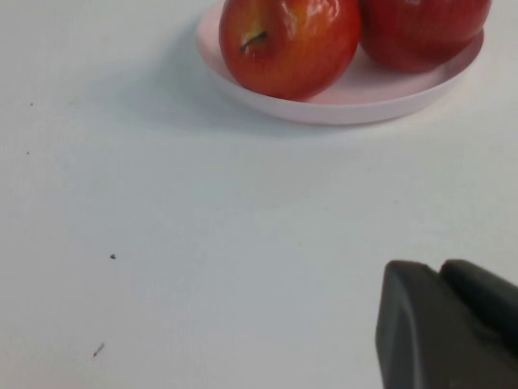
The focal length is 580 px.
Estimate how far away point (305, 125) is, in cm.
34.8
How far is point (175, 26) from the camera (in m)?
0.45
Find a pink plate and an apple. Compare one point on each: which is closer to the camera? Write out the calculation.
Pink plate: pixel (370, 94), depth: about 35.8 cm
Apple: pixel (290, 17), depth: about 30.5 cm
Comparison: 30.5 < 35.8
Closer to the camera: apple
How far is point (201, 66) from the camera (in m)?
0.41
